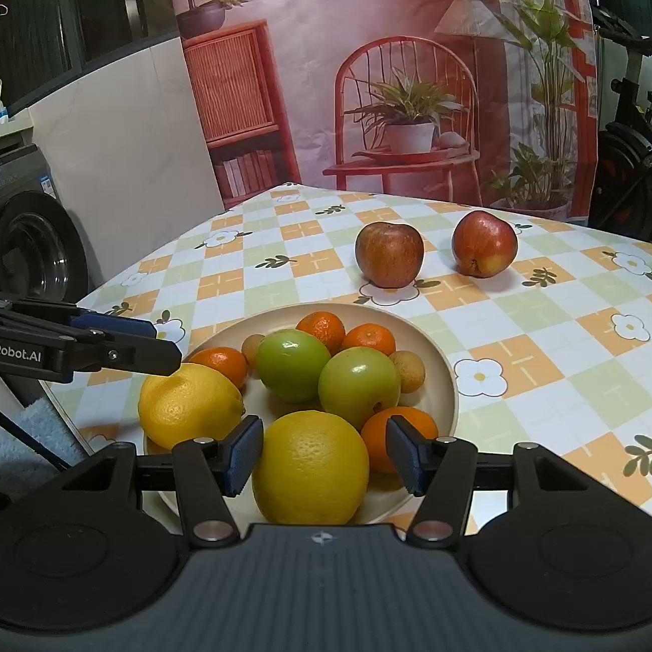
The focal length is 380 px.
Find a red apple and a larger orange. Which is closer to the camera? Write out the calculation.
Red apple: pixel (484, 240), depth ≈ 31.1 cm
Larger orange: pixel (228, 360), depth ≈ 25.0 cm
Comparison: 25.0 < 31.1
Closer: larger orange
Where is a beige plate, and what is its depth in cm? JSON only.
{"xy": [437, 397], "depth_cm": 21.9}
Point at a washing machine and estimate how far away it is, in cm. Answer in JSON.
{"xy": [19, 243], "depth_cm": 92.7}
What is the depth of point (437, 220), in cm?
47.6
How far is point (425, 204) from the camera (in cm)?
53.3
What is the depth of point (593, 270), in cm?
32.6
